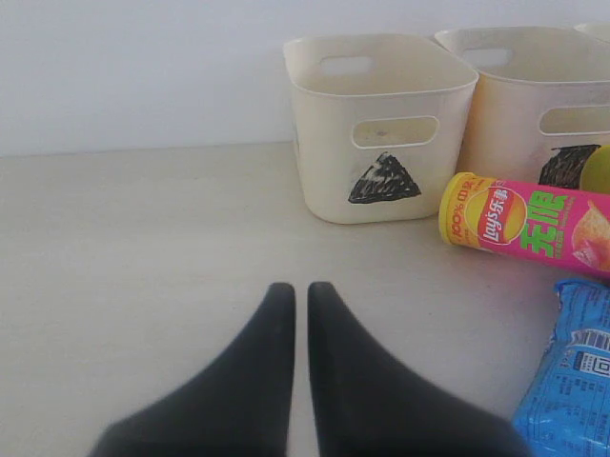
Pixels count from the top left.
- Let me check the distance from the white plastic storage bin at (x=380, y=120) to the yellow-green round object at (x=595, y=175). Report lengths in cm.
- 21.2 cm
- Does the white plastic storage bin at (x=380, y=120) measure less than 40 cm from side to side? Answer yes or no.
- yes
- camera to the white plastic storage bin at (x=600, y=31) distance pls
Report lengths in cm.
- 60.8 cm
